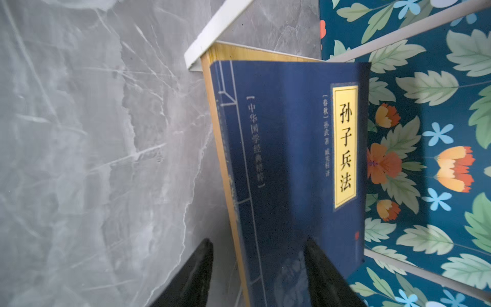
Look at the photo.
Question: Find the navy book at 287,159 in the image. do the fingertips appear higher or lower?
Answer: lower

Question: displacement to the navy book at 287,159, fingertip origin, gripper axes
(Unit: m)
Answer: right 0.022, then up 0.031, then forward 0.036

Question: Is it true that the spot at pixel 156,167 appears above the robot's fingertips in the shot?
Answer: yes

